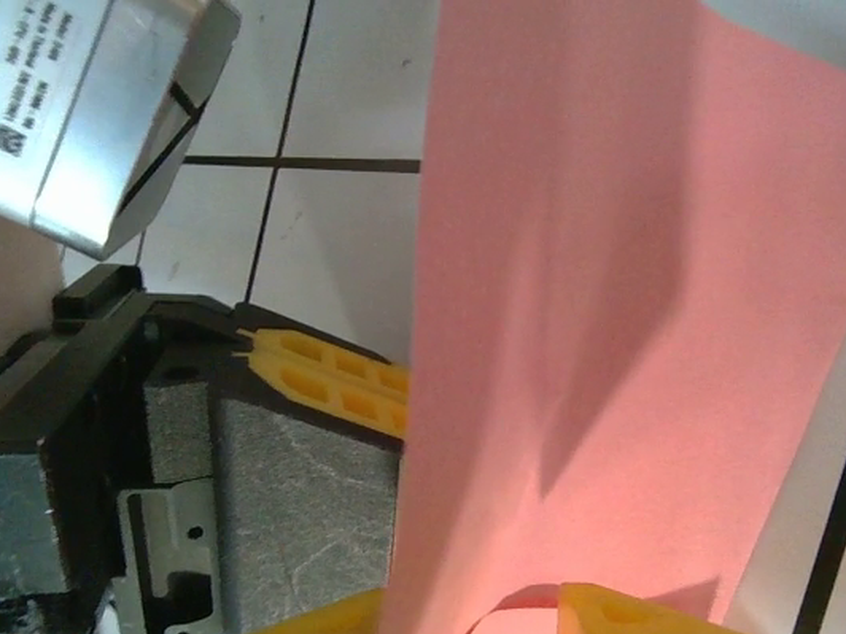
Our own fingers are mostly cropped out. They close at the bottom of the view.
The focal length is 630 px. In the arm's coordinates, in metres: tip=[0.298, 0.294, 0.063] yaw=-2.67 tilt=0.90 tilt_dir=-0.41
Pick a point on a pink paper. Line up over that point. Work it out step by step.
Pink paper: at (619, 456)
Spot straight below the gripper: (622, 585)
Gap right in the image ≈ 0.003 m
Gap up in the image ≈ 0.026 m
Image right, in the arm's axes = (cos(yaw), sin(yaw)) = (cos(-2.67), sin(-2.67)) = (-0.891, -0.454)
Image up, in the arm's axes = (-sin(yaw), cos(yaw)) = (0.454, -0.891)
Move = gap right × image right + gap up × image up = 0.003 × (-0.891, -0.454) + 0.026 × (0.454, -0.891) = (0.009, -0.025) m
Target = tip + move = (0.298, 0.294) + (0.009, -0.025) = (0.307, 0.269) m
Distance to move = √(0.009² + (-0.025)²) = 0.027 m
Lined up before the move (within 0.02 m)? 0.027 ≥ 0.02, so no
